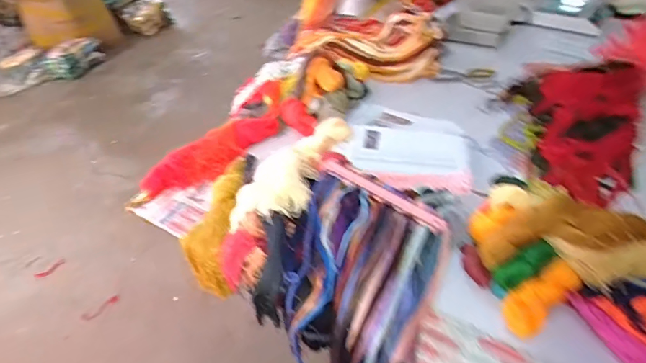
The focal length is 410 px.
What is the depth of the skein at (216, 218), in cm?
98.7
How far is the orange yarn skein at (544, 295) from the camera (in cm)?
73.5
